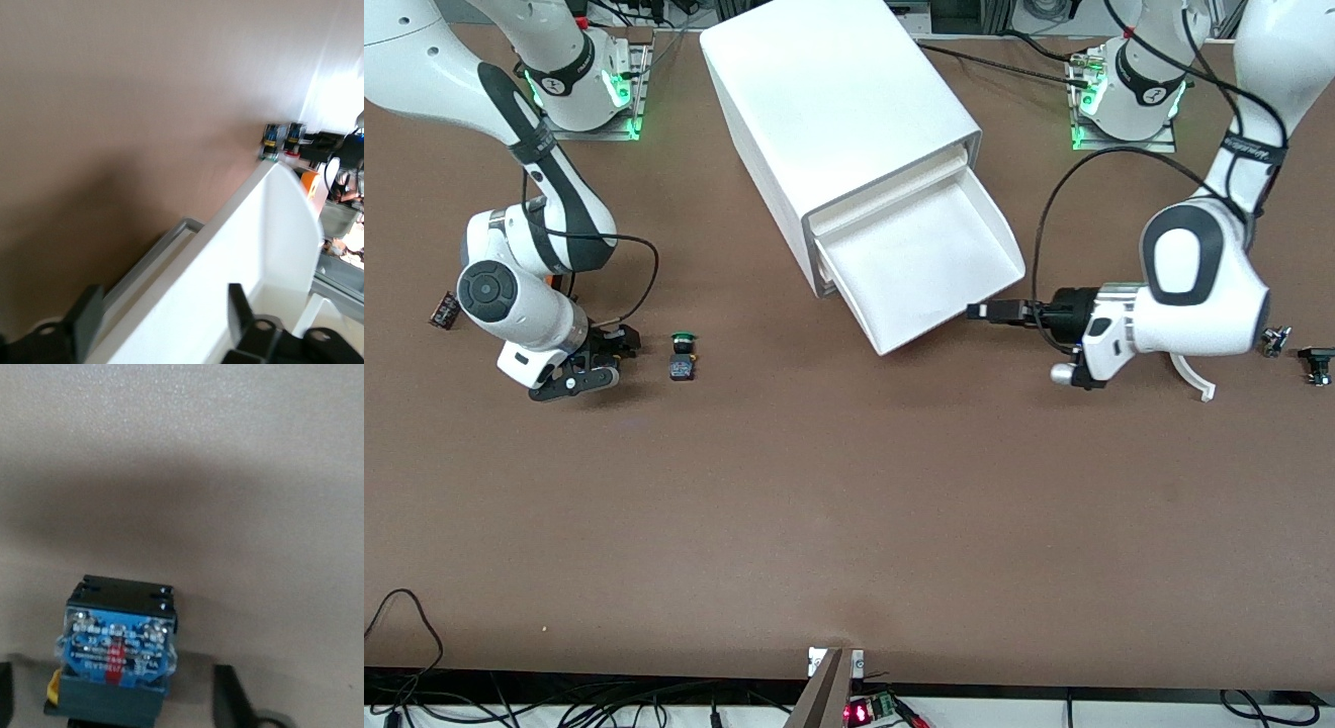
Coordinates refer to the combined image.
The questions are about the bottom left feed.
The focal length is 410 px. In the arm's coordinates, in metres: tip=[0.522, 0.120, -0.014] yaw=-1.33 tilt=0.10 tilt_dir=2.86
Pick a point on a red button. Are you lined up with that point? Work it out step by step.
Red button: at (114, 662)
Spot straight below the gripper: (115, 680)
Error right in the picture ≈ 0.004 m
Error up in the picture ≈ 0.027 m
Picture right, in the arm's axes = (cos(yaw), sin(yaw)) = (cos(-1.33), sin(-1.33)) = (0.238, -0.971)
Picture up, in the arm's axes = (-sin(yaw), cos(yaw)) = (0.971, 0.238)
Move = error right * picture right + error up * picture up = 0.004 * (0.238, -0.971) + 0.027 * (0.971, 0.238) = (0.027, 0.003) m
New position = tip + move = (0.522, 0.120) + (0.027, 0.003) = (0.549, 0.123) m
Distance to move = sqrt(0.027^2 + 0.003^2) = 0.027 m
Lined up (within 0.02 m)? 0.027 >= 0.02, so no
